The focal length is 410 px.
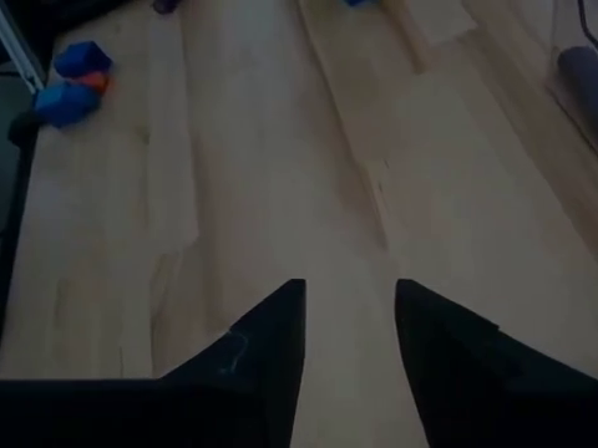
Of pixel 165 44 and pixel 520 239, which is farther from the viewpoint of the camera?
pixel 165 44

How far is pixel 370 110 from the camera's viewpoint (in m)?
0.331

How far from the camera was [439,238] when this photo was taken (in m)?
0.262

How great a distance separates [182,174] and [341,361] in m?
0.221

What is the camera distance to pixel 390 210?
0.283m

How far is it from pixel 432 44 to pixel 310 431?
0.315 meters

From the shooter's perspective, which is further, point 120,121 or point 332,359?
point 120,121

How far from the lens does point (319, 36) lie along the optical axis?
0.396 m

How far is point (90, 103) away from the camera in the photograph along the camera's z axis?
460 millimetres

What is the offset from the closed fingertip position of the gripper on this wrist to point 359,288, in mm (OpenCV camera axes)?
(25, 23, 157)

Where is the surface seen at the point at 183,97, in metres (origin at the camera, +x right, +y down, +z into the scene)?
(-0.118, -0.130, 0.422)

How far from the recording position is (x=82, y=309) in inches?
13.28

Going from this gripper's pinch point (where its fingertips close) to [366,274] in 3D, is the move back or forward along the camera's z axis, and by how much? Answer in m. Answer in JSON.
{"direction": "forward", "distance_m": 0.159}

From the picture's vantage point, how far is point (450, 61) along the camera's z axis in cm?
32.5

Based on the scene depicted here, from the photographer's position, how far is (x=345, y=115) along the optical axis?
0.337 meters

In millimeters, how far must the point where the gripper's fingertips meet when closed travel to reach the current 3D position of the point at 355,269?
166

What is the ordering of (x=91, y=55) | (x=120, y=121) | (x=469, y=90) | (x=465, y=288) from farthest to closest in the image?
(x=91, y=55) → (x=120, y=121) → (x=469, y=90) → (x=465, y=288)

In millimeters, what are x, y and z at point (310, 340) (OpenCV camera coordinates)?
(8, 75, 260)

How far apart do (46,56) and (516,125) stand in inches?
23.08

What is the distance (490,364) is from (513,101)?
285 mm

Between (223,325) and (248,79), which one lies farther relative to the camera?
(248,79)

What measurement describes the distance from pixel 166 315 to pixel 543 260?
26.0cm

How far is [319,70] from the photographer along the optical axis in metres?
0.373

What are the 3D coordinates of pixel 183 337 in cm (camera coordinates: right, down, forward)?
(-8.2, 8.2, 29.3)

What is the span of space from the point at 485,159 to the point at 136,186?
301 millimetres

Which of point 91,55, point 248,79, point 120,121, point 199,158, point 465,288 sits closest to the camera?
point 465,288

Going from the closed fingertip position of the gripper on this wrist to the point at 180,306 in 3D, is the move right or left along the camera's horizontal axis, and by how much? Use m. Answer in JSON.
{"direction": "left", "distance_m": 0.104}
